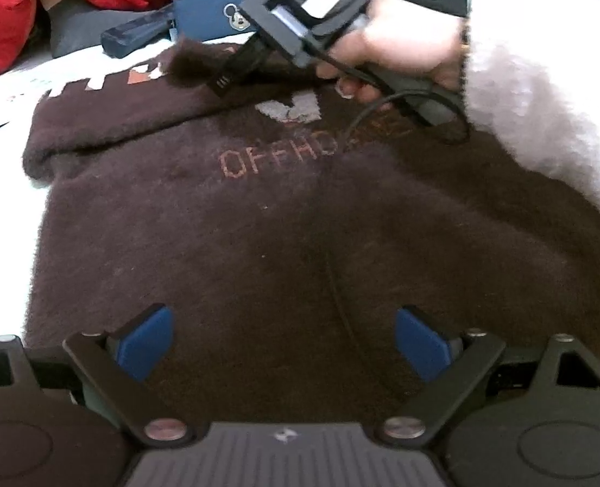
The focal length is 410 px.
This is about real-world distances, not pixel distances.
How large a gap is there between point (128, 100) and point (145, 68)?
7.3cm

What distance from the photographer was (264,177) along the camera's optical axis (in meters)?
0.27

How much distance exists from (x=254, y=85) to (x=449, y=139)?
0.18 m

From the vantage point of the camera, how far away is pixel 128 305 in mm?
197

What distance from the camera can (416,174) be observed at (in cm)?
27.0

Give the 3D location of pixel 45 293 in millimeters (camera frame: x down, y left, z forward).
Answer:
(31, 143, 196)

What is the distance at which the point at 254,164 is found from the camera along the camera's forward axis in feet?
0.93

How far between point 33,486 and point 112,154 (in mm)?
295

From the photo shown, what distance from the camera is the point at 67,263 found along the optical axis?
0.698ft

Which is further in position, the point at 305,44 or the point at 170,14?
the point at 170,14

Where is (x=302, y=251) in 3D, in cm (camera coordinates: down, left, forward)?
(0.4, -0.1, 22.6)

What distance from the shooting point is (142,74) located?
1.269ft

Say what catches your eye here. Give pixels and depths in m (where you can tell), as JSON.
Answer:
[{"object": "white fleece sleeve", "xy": [588, 110]}, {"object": "fuzzy dark brown sweater", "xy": [290, 240], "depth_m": 0.232}]

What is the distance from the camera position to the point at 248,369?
17.9cm

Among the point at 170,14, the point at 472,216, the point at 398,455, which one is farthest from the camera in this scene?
the point at 170,14

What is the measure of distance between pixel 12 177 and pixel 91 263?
19.2 centimetres

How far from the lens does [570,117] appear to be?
0.15 m

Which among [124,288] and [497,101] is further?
[124,288]
